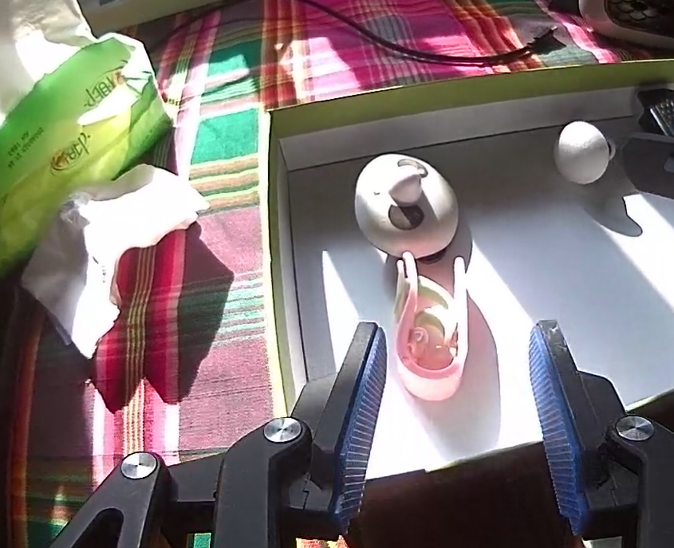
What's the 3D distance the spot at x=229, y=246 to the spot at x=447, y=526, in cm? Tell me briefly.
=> The 3D distance between the spot at x=229, y=246 and the spot at x=447, y=526 comes to 13.6 centimetres.
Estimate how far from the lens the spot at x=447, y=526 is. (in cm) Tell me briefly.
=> Along the camera's viewing axis, the spot at x=447, y=526 is 13.3 centimetres out.
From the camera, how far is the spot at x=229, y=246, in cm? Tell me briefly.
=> The distance from the camera to the spot at x=229, y=246 is 20.4 centimetres.
